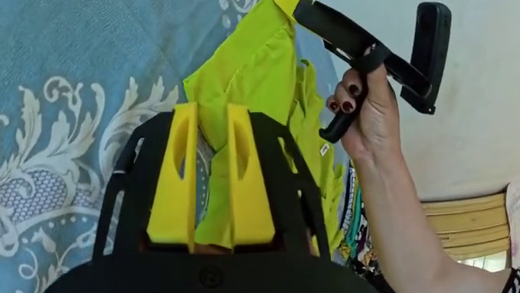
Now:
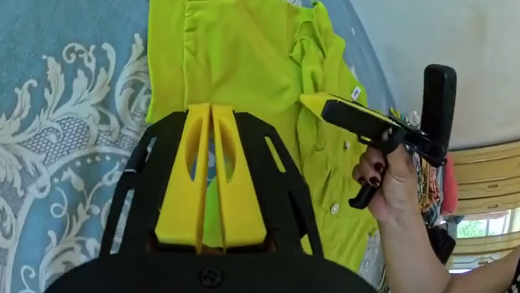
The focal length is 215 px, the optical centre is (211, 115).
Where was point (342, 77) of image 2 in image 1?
[315, 135]
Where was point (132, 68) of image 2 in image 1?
[122, 119]
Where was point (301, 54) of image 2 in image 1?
[289, 114]
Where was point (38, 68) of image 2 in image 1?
[12, 102]
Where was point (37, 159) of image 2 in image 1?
[4, 214]
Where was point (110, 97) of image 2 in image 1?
[94, 150]
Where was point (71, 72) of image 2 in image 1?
[51, 113]
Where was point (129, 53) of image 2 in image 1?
[121, 100]
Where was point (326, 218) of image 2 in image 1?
hidden
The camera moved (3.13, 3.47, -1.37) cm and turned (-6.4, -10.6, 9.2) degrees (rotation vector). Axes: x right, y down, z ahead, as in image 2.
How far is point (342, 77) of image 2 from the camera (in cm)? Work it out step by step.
In image 1: (315, 135)
Lens distortion: too large to triangulate
Depth by eye ≈ 44.7 cm
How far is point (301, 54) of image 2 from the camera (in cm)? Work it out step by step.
In image 1: (289, 114)
Lens distortion: too large to triangulate
Depth by eye ≈ 30.9 cm
